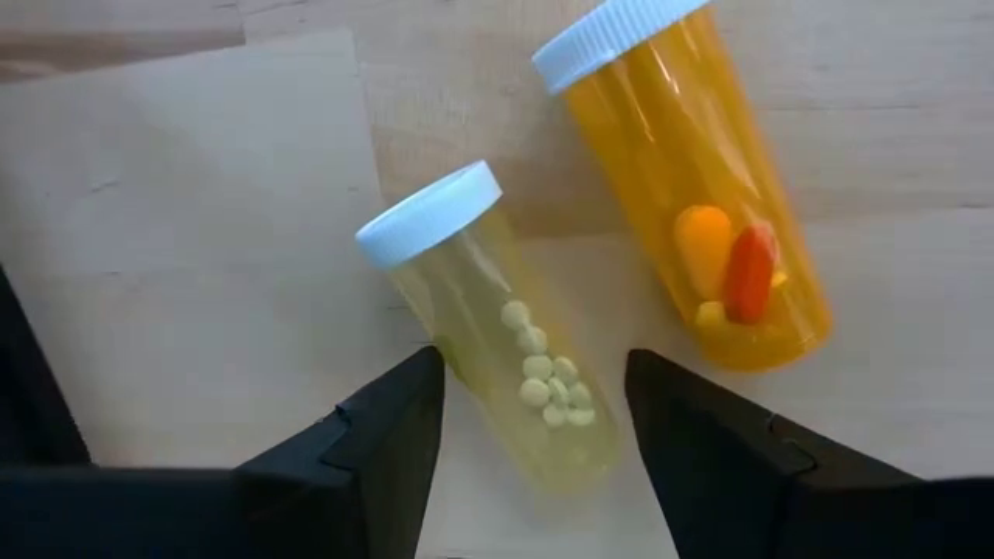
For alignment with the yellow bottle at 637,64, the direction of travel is right.
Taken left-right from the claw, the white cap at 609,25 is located seven millimetres right.
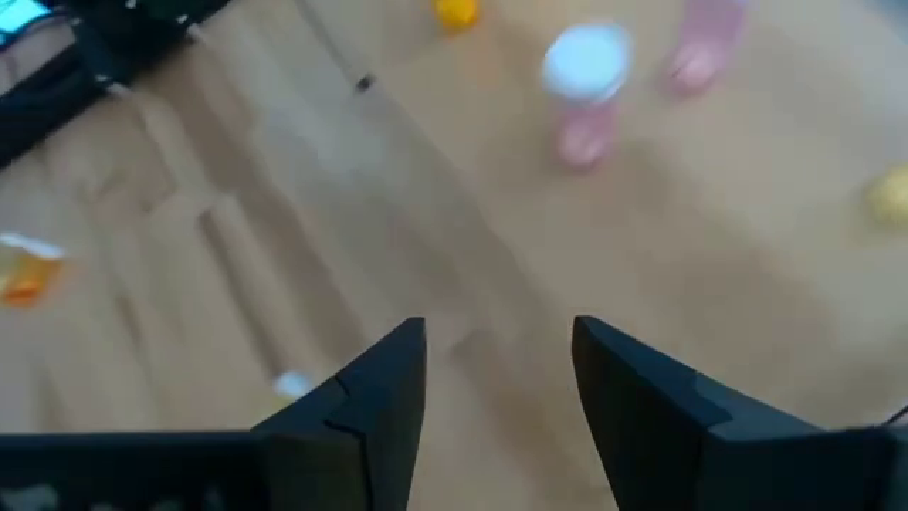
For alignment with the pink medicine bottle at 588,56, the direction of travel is right.
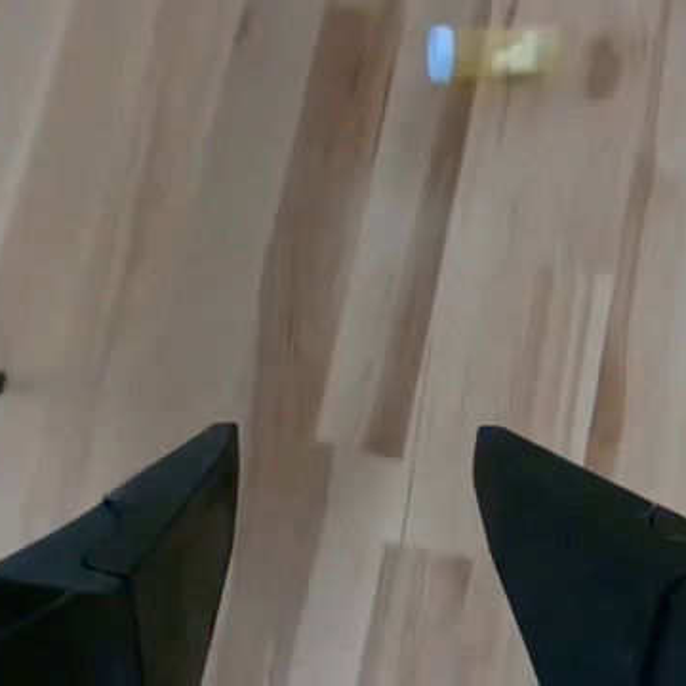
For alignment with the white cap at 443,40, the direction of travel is right.
